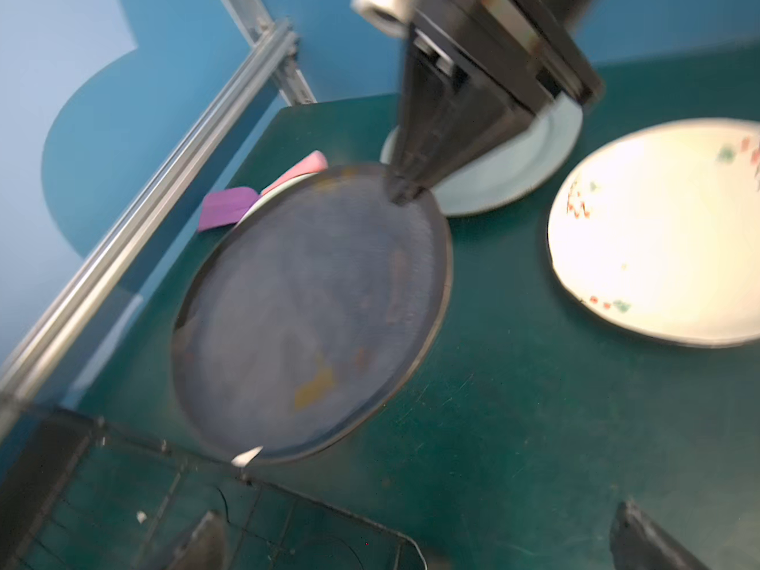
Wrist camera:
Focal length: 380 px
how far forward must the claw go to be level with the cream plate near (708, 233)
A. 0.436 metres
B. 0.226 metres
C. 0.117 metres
B. 0.226 metres
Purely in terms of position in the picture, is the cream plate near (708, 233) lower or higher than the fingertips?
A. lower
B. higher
B. higher
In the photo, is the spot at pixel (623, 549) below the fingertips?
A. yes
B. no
A. yes
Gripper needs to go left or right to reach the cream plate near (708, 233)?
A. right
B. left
A. right
